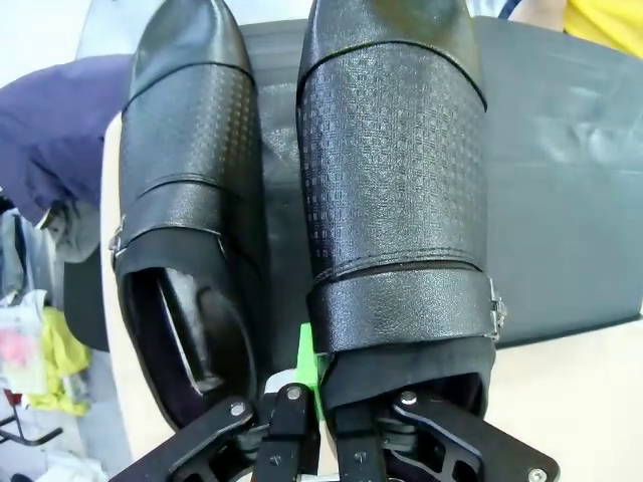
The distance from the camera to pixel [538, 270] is 24.6cm.
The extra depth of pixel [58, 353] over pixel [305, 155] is 95.5cm.
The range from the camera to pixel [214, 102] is 16.8cm.
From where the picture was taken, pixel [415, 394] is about 9.6cm away.
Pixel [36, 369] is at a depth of 104.9cm.
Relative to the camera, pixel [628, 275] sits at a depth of 25.0cm.
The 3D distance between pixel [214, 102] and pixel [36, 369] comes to 148.6cm.
